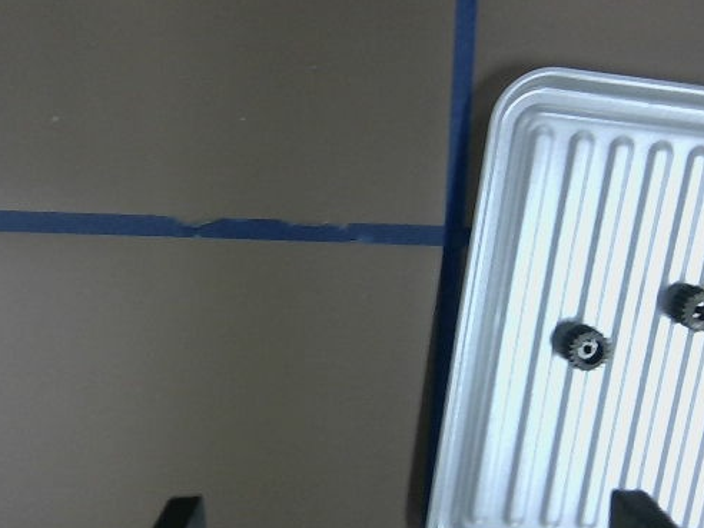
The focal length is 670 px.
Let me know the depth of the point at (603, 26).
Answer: about 313 mm
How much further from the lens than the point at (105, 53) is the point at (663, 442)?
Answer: about 50 mm
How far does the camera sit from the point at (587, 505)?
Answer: about 353 mm
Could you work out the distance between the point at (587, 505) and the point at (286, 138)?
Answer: about 248 mm
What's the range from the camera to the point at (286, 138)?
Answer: about 312 mm
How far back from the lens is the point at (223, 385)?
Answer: about 330 mm
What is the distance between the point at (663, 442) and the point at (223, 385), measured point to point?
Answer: about 231 mm
